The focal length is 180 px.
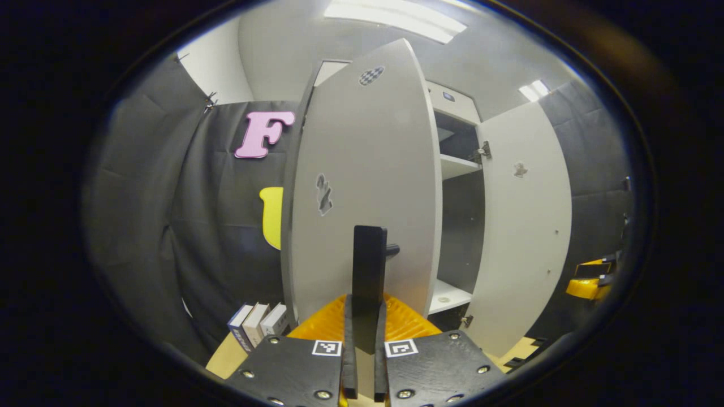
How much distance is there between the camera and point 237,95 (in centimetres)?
63.1

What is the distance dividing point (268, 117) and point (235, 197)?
446 mm

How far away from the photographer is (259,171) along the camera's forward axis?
0.65 meters

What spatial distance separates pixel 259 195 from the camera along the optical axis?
0.64m

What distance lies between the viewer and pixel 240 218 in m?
0.60

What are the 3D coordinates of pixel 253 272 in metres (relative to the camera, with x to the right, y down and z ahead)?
(-0.438, 0.305, 0.598)

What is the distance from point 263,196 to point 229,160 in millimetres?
254

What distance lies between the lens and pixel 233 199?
1.963 ft

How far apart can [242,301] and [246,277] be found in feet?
0.48

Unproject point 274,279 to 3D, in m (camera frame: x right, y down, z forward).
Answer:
(-0.353, 0.337, 0.617)

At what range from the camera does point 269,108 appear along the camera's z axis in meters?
0.69

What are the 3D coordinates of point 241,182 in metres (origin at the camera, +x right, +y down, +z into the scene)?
(-0.487, -0.108, 0.617)

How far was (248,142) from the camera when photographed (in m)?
0.64

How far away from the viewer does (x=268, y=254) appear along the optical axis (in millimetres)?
625

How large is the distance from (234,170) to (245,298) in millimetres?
627

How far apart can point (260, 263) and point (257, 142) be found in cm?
58.2

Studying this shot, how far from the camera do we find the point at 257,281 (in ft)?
1.96
